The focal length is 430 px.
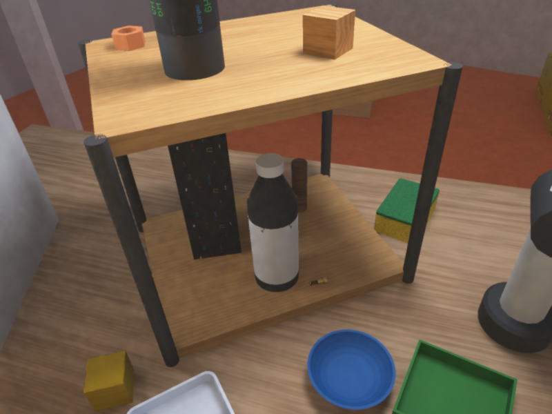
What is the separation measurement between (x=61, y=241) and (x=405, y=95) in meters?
2.302

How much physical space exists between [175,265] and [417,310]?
0.330 m

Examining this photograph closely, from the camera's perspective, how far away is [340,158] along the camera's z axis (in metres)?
2.062

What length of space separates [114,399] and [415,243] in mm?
388

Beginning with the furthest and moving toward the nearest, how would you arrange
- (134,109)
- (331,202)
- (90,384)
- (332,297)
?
(331,202), (332,297), (90,384), (134,109)

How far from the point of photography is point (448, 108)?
424mm

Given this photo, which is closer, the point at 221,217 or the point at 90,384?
the point at 90,384

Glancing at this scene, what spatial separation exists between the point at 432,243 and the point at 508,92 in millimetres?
2321

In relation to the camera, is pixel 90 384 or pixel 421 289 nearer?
pixel 90 384

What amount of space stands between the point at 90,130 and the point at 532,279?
2398mm

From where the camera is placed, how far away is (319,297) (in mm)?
551

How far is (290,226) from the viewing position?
50.0 centimetres

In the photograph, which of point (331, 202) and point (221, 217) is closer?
point (221, 217)

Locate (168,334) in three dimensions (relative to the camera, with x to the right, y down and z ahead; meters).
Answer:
(-0.118, 0.139, 0.470)

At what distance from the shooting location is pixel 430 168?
1.539 feet

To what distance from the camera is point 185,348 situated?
1.658 ft

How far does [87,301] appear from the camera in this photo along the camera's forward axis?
0.585 metres

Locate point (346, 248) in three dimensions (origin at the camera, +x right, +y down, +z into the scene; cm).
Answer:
(10.1, 6.0, 61.7)

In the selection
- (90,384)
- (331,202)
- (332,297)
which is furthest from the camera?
(331,202)

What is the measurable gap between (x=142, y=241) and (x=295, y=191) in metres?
0.252

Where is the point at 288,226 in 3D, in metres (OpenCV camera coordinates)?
(0.014, 0.023, 0.497)

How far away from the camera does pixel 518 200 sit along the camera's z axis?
2.337 feet

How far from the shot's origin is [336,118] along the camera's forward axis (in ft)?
7.815
